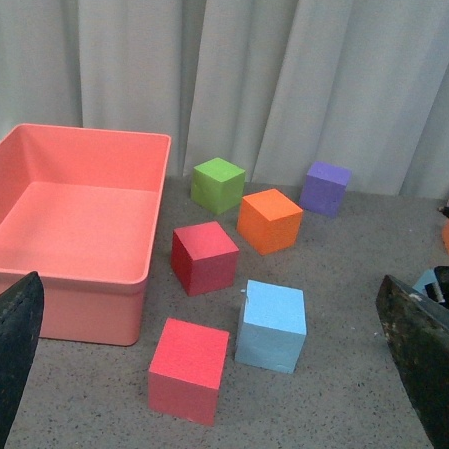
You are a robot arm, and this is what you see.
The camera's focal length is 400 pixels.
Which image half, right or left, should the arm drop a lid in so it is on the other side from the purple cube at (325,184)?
left
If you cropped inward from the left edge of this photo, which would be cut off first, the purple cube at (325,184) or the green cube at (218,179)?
the green cube
